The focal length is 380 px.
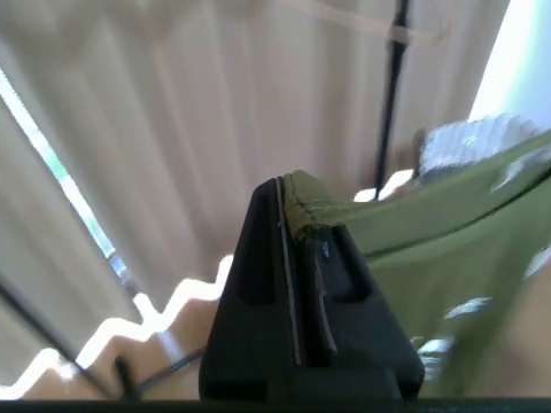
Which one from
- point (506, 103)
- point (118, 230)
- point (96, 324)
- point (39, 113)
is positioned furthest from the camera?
point (506, 103)

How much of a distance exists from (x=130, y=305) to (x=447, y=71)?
3.973ft

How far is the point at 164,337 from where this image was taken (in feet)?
3.706

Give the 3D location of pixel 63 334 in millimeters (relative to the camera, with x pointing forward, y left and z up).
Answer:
(1013, 588, -354)

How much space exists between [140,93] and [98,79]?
79 mm

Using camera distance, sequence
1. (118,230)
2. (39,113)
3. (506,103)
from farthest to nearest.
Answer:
(506,103) > (118,230) > (39,113)

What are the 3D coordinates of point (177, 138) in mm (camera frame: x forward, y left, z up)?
(847, 225, 157)

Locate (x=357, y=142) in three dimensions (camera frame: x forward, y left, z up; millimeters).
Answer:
(1174, -250, 198)

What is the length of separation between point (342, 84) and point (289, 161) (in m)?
0.247

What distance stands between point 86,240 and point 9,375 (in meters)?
0.552

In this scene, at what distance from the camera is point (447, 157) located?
3.499 feet

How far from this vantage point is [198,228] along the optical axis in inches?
41.04

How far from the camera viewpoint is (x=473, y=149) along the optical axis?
3.523ft

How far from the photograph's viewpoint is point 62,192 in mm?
768

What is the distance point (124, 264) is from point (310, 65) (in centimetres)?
69.1

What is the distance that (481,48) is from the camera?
1.233 metres

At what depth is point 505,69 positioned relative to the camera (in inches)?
51.19

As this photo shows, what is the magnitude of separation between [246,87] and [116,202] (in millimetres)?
401

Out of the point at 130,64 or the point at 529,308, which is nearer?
the point at 130,64

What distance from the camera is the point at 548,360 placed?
104.7cm

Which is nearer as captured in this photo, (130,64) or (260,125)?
(130,64)

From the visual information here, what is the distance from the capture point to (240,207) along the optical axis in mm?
1080

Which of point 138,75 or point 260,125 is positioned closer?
point 138,75
